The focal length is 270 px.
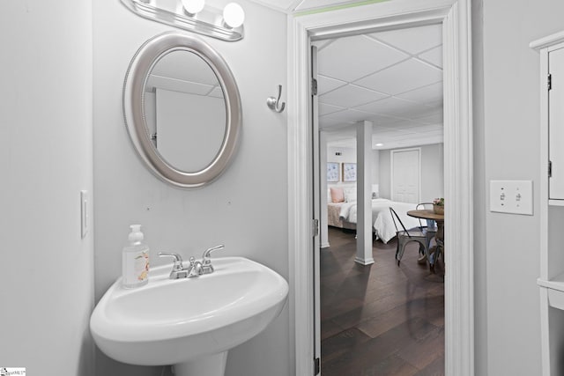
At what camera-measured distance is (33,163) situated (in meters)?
0.39

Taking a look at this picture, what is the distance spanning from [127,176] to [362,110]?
11.5 ft

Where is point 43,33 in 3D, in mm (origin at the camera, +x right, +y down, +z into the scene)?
(-396, -258, 447)

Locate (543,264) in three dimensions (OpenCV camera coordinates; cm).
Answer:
(82, 24, 84)

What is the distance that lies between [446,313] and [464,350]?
0.14 m

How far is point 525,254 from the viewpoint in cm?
96

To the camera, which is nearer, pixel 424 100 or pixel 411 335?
pixel 411 335

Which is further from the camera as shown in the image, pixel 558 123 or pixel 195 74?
pixel 195 74

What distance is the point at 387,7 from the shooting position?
124 cm

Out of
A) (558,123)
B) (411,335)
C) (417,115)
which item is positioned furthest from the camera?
(417,115)

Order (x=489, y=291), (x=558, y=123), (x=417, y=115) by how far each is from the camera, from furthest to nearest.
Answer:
(x=417, y=115) > (x=489, y=291) > (x=558, y=123)

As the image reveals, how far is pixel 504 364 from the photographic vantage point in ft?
3.32

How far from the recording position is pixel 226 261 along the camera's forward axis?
1236 millimetres

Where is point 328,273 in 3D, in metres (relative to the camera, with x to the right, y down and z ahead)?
(0.64, 1.18, 3.71)

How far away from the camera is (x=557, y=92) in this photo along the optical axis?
2.66 feet

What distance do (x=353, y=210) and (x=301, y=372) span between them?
5104 millimetres

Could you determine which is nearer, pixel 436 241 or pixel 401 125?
pixel 436 241

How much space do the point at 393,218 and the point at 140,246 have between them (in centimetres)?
476

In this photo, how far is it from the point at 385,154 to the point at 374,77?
23.4ft

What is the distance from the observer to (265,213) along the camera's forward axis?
1.38 metres

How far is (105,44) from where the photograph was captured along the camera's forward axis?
1.03 meters

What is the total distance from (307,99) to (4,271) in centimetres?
130

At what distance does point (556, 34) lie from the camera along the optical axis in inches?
31.1
